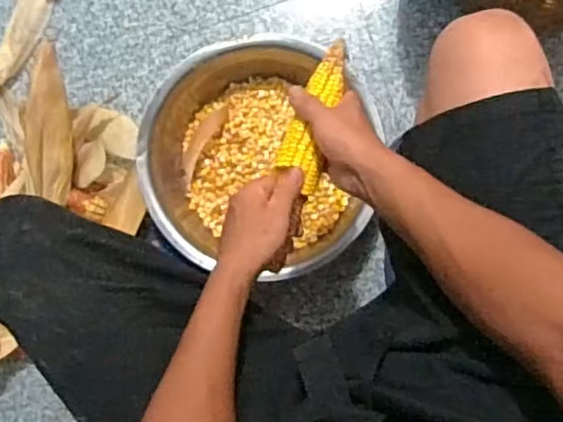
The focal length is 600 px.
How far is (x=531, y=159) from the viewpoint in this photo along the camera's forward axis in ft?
1.580

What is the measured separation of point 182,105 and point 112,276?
0.431 m

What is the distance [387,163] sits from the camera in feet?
1.686

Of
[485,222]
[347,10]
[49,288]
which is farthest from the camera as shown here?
[347,10]

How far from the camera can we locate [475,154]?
19.45 inches

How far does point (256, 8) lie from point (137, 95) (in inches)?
9.02

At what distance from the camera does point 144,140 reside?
83.9 cm

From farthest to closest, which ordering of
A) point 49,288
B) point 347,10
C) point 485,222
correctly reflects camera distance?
point 347,10
point 49,288
point 485,222

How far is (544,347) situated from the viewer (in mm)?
404

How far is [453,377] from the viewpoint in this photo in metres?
0.483

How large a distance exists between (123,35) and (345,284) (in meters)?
0.523

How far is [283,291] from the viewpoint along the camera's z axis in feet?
2.982

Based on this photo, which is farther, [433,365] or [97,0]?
[97,0]

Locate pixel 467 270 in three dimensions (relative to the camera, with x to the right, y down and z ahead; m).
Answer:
(0.139, 0.045, 0.448)

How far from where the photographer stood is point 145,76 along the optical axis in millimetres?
943

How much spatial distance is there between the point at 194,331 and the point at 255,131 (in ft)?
1.477

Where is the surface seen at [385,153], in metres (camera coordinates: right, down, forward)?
(0.090, -0.050, 0.520)

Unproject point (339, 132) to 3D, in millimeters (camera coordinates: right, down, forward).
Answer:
(52, -71, 543)

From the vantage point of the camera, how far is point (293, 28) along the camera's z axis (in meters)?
0.927

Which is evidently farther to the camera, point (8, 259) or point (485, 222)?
point (8, 259)

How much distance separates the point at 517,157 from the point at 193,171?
52.9 centimetres

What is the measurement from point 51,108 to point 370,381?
598 millimetres
